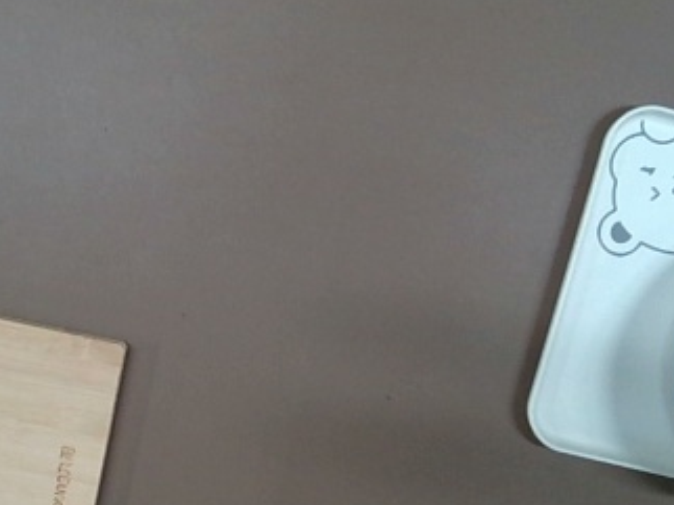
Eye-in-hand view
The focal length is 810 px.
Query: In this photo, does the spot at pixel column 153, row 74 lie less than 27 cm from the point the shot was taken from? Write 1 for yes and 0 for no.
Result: 0
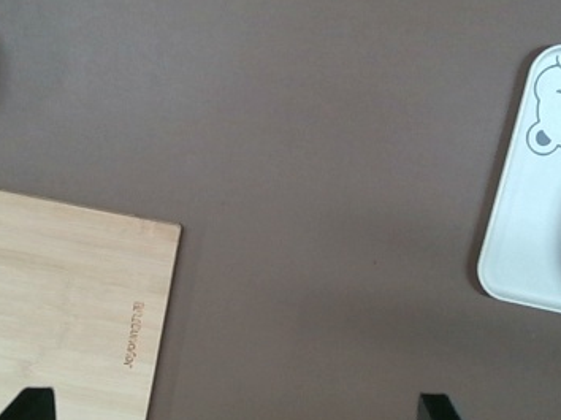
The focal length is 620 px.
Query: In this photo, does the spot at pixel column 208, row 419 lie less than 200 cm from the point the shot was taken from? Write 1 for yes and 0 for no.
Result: 1
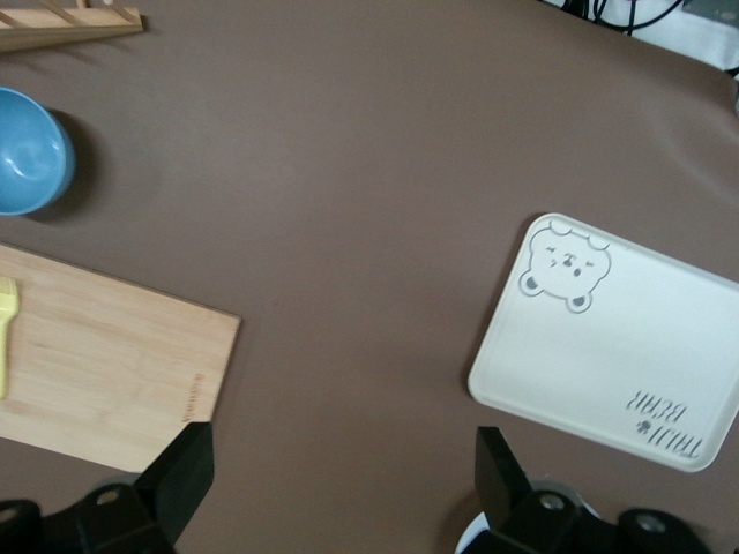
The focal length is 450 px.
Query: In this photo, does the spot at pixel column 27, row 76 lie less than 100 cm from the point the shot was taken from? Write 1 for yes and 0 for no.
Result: 1
